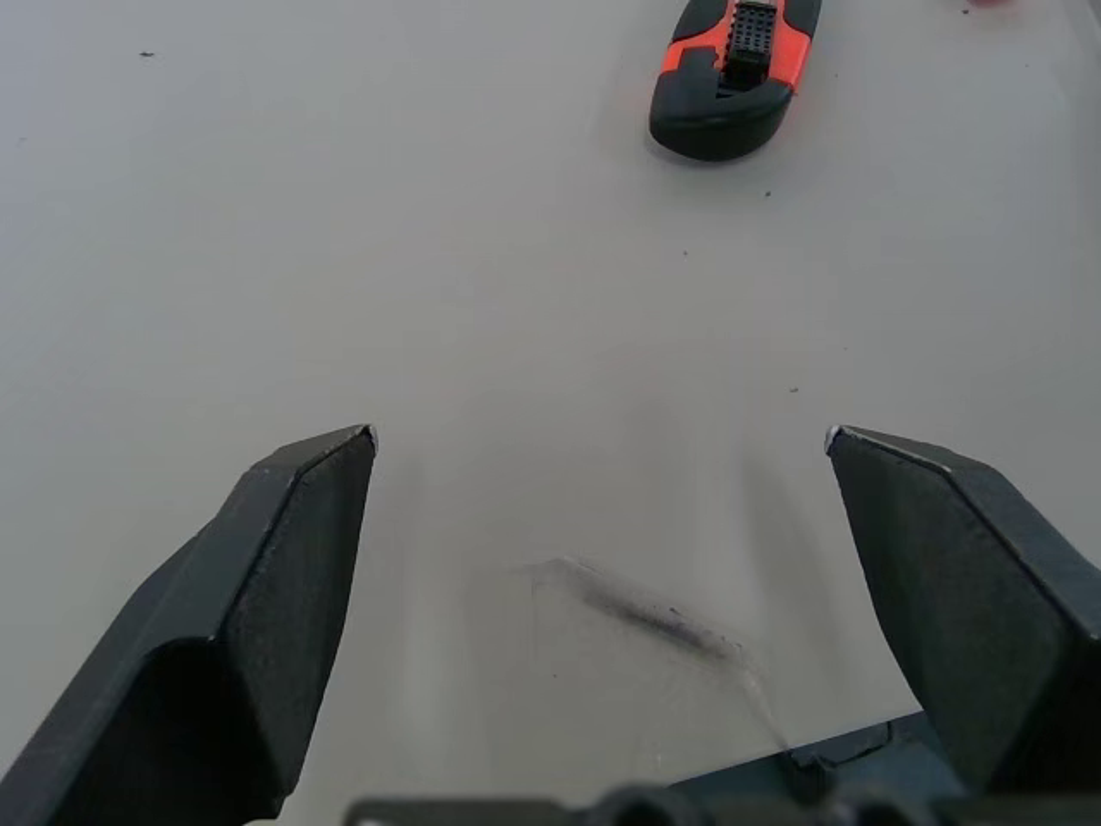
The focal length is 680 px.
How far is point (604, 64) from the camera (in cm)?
20.0
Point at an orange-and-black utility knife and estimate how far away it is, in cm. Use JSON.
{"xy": [731, 69], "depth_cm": 17.5}
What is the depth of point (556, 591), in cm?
14.0
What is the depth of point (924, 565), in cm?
7.8
